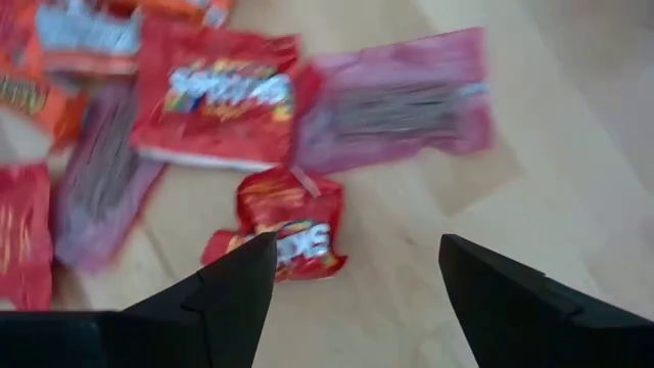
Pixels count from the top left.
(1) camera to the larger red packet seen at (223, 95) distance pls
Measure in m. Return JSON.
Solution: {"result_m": 0.169}
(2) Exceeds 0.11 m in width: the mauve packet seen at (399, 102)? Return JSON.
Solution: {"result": false}
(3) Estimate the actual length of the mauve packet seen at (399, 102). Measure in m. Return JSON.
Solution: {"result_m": 0.097}
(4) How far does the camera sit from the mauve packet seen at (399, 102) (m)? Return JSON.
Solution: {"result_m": 0.173}
